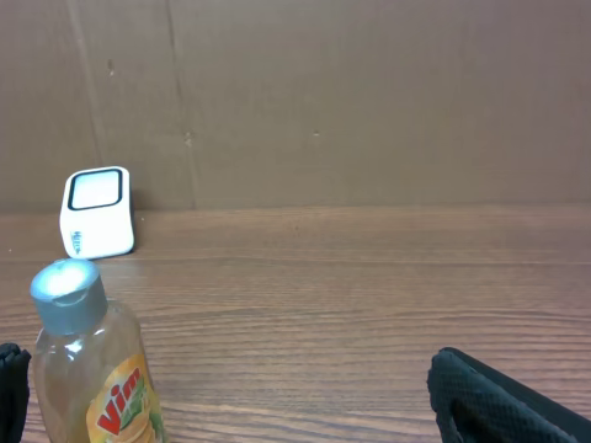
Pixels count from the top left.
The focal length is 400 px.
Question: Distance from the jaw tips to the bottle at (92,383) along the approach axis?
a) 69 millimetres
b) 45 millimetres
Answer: a

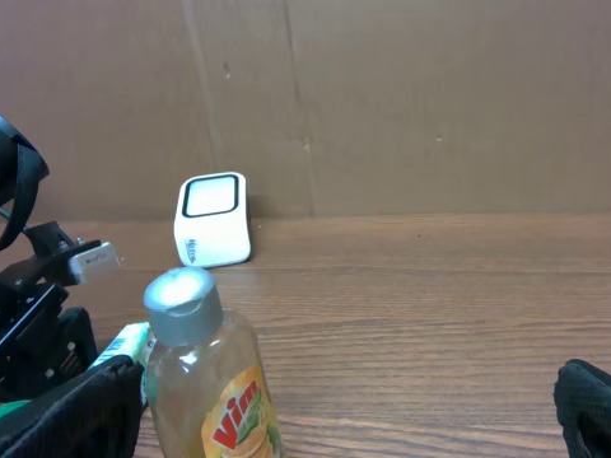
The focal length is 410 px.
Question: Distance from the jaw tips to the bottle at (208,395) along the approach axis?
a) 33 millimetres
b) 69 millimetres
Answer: b

